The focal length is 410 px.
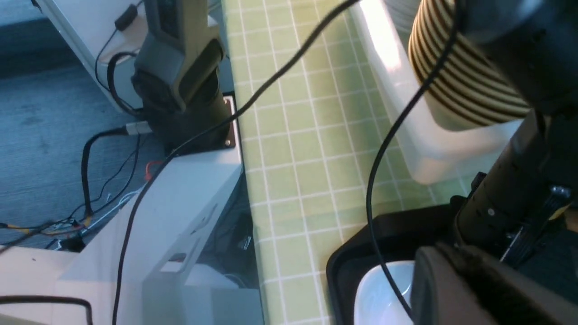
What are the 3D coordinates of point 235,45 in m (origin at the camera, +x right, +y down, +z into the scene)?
(-0.093, -0.189, 0.622)

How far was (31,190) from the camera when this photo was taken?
51.45 inches

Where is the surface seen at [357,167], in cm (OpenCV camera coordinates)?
(7.7, -0.3, 51.9)

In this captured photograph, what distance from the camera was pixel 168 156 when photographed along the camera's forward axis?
20.63 inches

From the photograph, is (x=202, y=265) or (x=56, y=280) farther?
(x=202, y=265)

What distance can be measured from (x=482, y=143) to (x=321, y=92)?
261 millimetres

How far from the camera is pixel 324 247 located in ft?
1.557

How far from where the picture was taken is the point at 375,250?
451 mm

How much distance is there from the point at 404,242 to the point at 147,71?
32.5cm

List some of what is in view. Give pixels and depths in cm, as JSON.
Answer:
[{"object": "bowl", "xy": [384, 293], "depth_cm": 43.7}]

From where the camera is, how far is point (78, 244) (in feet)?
2.335

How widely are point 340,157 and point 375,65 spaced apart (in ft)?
0.460

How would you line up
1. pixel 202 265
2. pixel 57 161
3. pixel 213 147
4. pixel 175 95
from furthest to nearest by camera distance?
pixel 57 161
pixel 202 265
pixel 213 147
pixel 175 95

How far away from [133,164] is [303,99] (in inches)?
37.48

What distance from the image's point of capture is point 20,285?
0.549 metres

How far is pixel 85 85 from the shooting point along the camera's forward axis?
1.484 m

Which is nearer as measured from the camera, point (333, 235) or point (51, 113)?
point (333, 235)

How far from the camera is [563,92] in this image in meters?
0.225
